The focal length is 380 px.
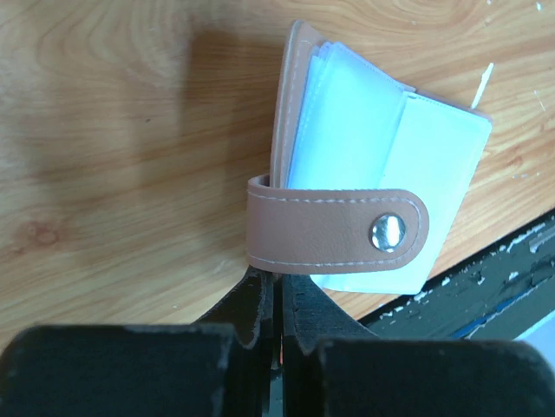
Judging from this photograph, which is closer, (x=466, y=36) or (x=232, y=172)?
(x=232, y=172)

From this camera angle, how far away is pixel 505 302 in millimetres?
301

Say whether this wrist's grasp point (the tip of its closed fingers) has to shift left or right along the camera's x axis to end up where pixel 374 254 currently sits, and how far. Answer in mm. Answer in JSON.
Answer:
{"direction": "right", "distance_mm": 24}

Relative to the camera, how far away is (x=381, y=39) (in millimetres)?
155

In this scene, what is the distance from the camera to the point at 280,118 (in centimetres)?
11.3

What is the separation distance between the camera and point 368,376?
32 mm

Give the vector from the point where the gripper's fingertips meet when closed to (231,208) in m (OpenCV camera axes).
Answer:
(-0.019, -0.019, 0.003)

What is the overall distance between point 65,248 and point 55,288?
1.6cm

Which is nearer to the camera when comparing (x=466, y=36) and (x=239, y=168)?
(x=239, y=168)

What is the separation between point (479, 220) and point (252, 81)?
0.182 metres

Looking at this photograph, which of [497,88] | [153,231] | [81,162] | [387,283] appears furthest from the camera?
[497,88]

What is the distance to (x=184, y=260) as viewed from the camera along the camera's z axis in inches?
5.95

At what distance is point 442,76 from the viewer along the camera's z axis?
0.179 m

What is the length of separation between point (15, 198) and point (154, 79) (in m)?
0.057

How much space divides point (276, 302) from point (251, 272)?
0.021 metres

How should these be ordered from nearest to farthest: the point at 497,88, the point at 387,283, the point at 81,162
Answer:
the point at 81,162
the point at 387,283
the point at 497,88

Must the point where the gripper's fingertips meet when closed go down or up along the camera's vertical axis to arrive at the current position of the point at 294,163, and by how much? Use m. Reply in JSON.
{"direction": "up", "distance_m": 0.034}

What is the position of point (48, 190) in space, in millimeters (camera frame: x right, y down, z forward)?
(-73, -6, 119)

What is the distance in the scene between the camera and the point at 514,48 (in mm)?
195

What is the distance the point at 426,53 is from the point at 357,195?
0.373 feet

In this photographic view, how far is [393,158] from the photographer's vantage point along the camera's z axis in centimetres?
15.3

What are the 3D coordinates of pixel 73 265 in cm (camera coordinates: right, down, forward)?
(-7.2, 2.0, 13.1)

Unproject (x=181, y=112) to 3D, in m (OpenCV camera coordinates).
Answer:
(-0.033, -0.033, 0.130)

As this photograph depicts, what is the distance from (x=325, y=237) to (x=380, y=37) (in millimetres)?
105

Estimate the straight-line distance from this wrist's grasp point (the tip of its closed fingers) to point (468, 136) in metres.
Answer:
0.098

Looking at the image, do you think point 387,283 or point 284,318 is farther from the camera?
point 387,283

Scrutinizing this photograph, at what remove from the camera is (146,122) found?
125 millimetres
